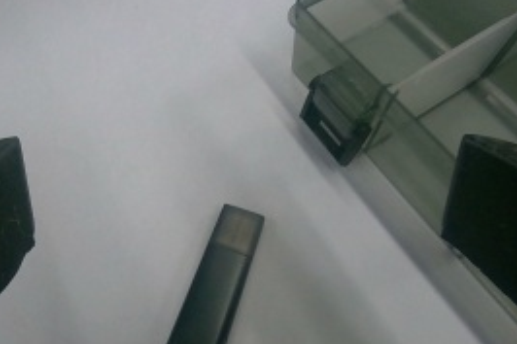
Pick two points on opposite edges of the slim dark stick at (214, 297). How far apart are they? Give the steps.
Actual size ≈ 1.7 cm
Endpoints: (188, 289), (238, 306)
Size in pixels = sqrt((238 - 188)^2 + (306 - 289)^2) = 53 px
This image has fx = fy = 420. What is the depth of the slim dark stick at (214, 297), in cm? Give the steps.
Distance = focal length * actual size / size in pixels = 420 * 1.7 / 53 = 13.5 cm
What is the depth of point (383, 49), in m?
0.183
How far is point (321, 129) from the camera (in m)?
0.163
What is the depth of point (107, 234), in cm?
16.1
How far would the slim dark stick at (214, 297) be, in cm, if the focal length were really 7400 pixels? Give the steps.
Distance = focal length * actual size / size in pixels = 7400 * 1.7 / 53 = 237.4 cm
